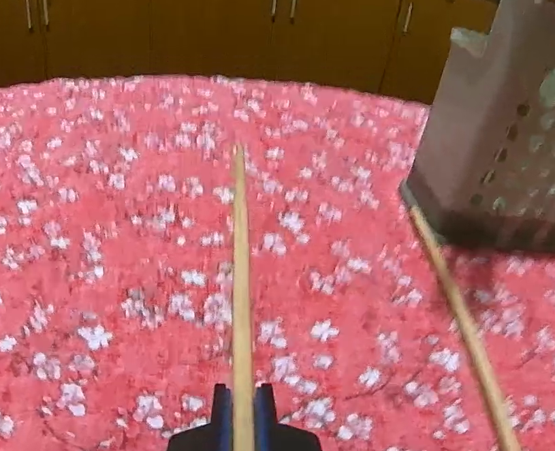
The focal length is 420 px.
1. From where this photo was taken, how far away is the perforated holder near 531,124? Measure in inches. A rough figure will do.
7 inches
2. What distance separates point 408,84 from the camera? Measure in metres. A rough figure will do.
1.42 metres
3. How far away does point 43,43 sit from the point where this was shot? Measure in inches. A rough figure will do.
44 inches
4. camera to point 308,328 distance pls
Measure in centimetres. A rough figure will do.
17 centimetres
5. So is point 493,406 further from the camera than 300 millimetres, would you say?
no
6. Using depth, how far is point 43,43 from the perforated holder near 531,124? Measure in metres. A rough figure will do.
1.39 metres
